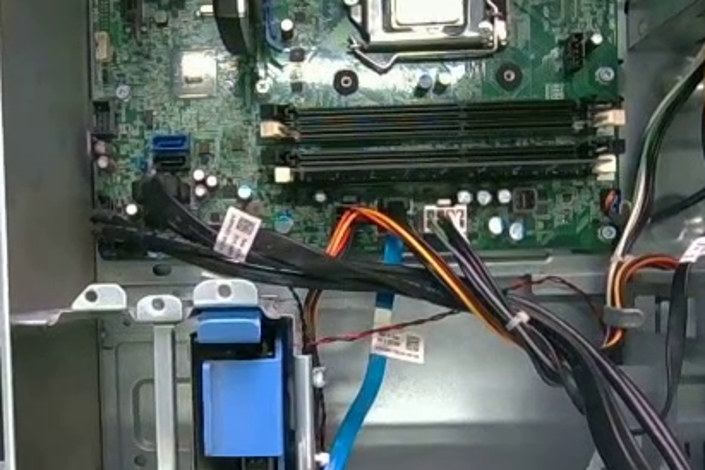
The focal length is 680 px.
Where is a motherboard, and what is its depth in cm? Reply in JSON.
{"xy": [314, 47], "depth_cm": 31.9}
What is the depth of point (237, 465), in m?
0.189
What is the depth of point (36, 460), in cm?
24.5
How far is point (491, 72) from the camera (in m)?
0.314
